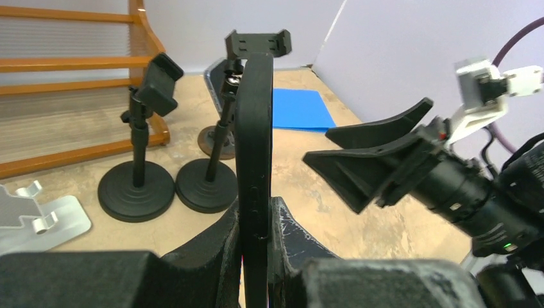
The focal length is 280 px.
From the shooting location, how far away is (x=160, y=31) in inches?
23.50

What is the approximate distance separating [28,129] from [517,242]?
0.66 m

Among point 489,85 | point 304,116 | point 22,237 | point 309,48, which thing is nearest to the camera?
point 489,85

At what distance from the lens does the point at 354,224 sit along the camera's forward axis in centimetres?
56.6

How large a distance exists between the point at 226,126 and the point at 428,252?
1.661ft

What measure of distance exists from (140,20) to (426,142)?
465 millimetres

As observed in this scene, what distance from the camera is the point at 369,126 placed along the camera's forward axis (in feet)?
1.05

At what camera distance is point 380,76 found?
2.713ft

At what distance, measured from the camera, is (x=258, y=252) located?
0.376ft

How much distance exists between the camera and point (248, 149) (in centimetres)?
9.2

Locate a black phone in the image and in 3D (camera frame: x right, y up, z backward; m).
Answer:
[255,141], at (-0.007, 0.005, -0.090)

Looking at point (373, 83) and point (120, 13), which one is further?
point (373, 83)

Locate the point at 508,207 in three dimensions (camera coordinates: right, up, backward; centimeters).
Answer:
(20.3, -4.4, -23.8)

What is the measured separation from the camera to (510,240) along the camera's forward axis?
239mm

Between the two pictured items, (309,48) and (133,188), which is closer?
(133,188)

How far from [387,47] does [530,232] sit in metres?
0.69

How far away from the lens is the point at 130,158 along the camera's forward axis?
0.48 meters

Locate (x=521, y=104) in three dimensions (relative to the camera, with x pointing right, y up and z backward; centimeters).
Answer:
(53.2, 11.4, -59.2)
